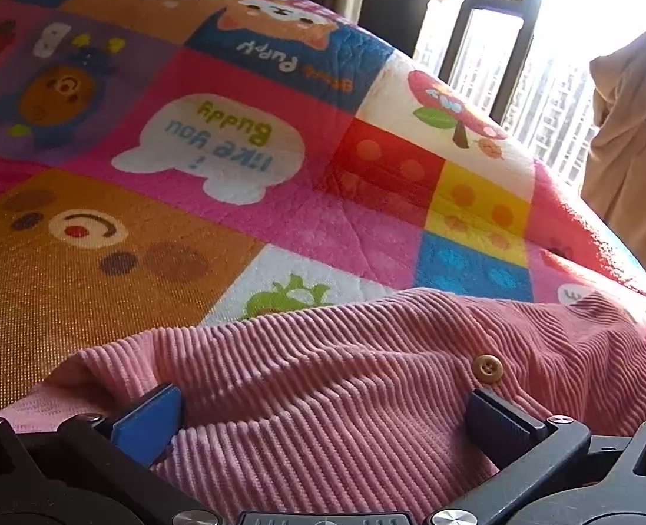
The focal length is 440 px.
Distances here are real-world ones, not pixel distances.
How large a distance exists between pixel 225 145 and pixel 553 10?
2694 mm

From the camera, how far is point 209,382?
13.5cm

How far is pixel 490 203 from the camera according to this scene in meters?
0.393

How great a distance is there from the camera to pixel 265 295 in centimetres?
23.5

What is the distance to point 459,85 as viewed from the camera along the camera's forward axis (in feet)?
9.813

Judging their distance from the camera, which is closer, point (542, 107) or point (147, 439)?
point (147, 439)

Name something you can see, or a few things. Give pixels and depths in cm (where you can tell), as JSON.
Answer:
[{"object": "window", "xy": [494, 4]}, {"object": "patchwork cartoon quilt", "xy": [229, 145], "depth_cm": 37.6}]

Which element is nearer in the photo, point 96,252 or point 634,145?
point 96,252

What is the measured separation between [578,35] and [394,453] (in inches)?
108.76

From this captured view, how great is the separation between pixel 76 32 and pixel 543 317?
50.8cm

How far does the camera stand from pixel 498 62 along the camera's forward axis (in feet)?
8.394

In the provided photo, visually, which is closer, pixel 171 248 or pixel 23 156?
pixel 171 248

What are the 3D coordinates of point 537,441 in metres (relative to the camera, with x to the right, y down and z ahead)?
(0.052, 0.043, 0.091)

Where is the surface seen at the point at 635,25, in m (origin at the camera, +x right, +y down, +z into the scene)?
(1.635, -1.283, 1.637)

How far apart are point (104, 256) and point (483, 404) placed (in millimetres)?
196

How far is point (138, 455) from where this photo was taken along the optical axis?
0.096 m

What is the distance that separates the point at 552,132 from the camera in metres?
2.347

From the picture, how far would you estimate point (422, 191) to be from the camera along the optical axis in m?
0.388
